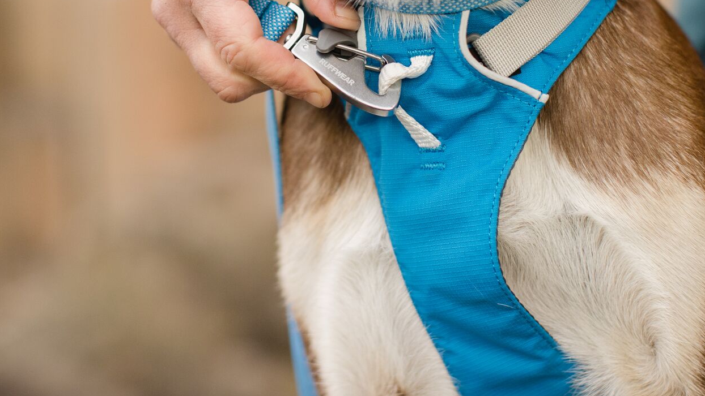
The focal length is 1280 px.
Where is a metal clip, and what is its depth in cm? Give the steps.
Pixel: (343, 68)
Edge pixels: (287, 6), (395, 109)
Size in the image = sqrt((395 - 287)**2 + (109 - 6)**2) = 149 px
True size ~ 6.2 cm
Distance from the camera = focal length * true size / size in the image = 1280 * 6.2 / 149 = 53.3 cm
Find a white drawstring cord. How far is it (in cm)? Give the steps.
Pixel: (402, 114)
Edge pixels: (398, 63), (423, 149)
Size in the image = sqrt((423 - 398)**2 + (149 - 63)**2) = 90 px
True size ~ 3.8 cm
Distance from the camera = focal length * true size / size in the image = 1280 * 3.8 / 90 = 54.0 cm
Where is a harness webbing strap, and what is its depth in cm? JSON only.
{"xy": [541, 16], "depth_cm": 54.9}
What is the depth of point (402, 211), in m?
0.548
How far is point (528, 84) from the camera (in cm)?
54.2
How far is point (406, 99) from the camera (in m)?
0.550
